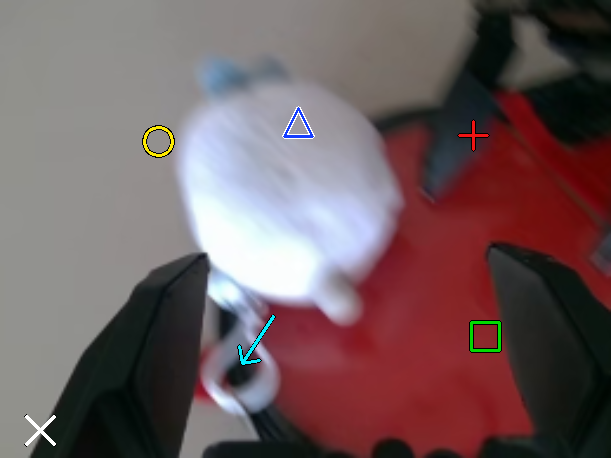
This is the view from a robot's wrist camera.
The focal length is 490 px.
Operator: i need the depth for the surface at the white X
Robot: approximately 215 millimetres
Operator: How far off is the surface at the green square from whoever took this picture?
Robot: approximately 183 millimetres
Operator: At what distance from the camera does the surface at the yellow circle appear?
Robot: approximately 312 millimetres
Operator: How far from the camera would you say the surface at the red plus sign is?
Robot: approximately 213 millimetres
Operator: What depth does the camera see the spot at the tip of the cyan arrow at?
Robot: approximately 201 millimetres
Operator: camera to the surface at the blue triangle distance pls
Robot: approximately 192 millimetres
